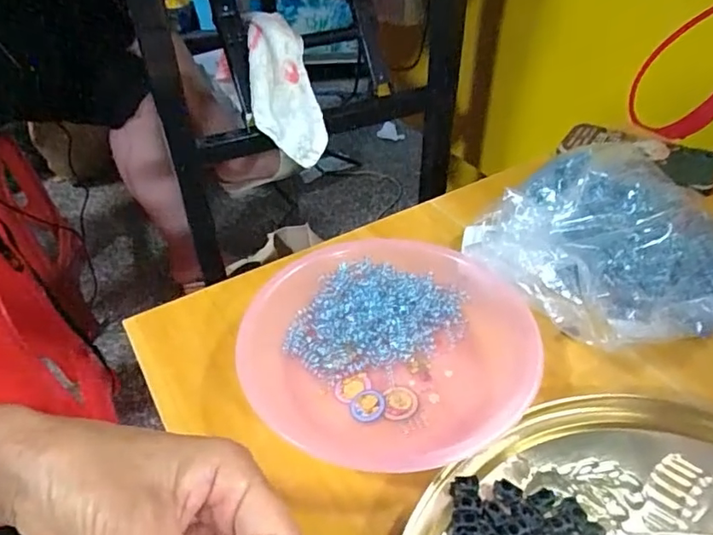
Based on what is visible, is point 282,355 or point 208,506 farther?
point 282,355

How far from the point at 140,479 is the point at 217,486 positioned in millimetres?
29

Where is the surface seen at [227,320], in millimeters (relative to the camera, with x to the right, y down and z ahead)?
(-99, 41, 412)

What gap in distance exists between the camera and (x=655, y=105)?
617 millimetres

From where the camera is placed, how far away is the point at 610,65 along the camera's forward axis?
2.616ft

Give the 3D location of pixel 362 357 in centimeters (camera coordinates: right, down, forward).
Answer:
(0.4, 6.2, 37.2)

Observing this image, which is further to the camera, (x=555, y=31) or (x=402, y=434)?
(x=555, y=31)

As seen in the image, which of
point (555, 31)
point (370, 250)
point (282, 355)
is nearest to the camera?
point (282, 355)

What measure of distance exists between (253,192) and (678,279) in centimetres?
120.1

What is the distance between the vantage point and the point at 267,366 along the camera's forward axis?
360 millimetres

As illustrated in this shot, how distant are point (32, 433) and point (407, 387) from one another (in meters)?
0.218

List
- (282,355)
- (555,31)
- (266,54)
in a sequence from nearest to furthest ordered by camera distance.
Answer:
(282,355) < (266,54) < (555,31)

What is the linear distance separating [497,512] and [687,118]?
509 mm

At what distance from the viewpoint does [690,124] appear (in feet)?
1.947

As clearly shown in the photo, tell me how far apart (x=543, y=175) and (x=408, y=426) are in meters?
0.267

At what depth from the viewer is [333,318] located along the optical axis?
39.2 centimetres

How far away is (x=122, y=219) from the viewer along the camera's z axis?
1.503 meters

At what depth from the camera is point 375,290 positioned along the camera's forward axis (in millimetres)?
403

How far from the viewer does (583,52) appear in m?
0.798

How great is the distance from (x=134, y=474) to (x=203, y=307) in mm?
234

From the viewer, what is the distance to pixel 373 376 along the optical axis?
1.200 ft

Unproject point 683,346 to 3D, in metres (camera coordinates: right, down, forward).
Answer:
(0.246, 0.059, 0.405)

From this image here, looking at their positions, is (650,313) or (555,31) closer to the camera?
(650,313)
